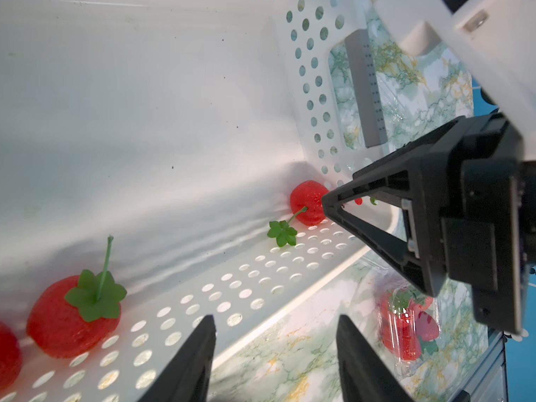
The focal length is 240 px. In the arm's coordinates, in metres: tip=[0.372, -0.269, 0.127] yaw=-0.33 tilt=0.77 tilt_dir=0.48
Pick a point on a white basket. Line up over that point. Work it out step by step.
White basket: at (251, 280)
Where the gripper would land: (193, 271)
Error right in the image ≈ 0.029 m
Error up in the image ≈ -0.002 m
Image right, in the arm's axes = (cos(yaw), sin(yaw)) = (cos(-0.33), sin(-0.33)) = (0.946, -0.324)
Image up, in the arm's axes = (-sin(yaw), cos(yaw)) = (0.324, 0.946)
Move = error right × image right + error up × image up = 0.029 × (0.946, -0.324) + (-0.002) × (0.324, 0.946) = (0.027, -0.011) m
New position = tip + move = (0.372, -0.269) + (0.027, -0.011) = (0.399, -0.280) m
Distance to move = √(0.027² + (-0.011)²) = 0.029 m
Already lined up (within 0.02 m)? 0.029 ≥ 0.02, so no
